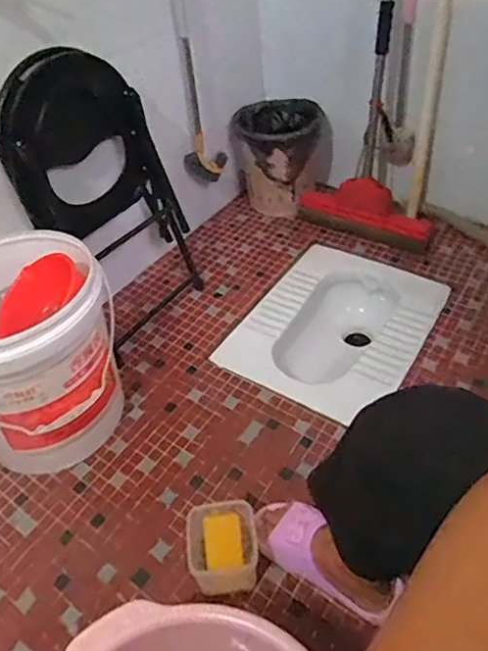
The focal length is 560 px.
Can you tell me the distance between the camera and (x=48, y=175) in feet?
3.515

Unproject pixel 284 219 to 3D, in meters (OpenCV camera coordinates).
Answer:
(0.118, -0.318, 1.600)

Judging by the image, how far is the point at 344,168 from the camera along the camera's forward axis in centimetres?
163.3

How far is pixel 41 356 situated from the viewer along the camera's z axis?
35.86 inches

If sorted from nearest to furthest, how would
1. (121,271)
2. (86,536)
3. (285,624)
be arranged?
(285,624) < (86,536) < (121,271)

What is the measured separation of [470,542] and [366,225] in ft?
3.911

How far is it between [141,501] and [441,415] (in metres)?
0.631

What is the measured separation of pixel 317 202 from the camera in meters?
1.523

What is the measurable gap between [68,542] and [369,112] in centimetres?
116.1

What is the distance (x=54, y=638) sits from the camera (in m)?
0.888

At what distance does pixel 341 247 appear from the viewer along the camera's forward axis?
4.950ft

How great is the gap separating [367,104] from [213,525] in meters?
1.046

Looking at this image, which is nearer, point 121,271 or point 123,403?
point 123,403

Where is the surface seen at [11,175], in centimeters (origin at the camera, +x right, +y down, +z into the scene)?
(-43.9, -28.5, 100.8)

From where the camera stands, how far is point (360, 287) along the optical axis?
1.448 meters

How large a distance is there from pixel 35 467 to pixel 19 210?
48.5cm

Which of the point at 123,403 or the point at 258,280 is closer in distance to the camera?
the point at 123,403

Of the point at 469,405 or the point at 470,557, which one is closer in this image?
the point at 470,557

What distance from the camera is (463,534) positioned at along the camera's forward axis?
1.156ft

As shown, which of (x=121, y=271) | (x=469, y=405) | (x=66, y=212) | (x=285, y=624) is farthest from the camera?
(x=121, y=271)

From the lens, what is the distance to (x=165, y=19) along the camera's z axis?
3.824 ft

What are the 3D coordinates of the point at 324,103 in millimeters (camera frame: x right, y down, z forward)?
(229, -631, 1501)

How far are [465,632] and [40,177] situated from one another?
98.0cm
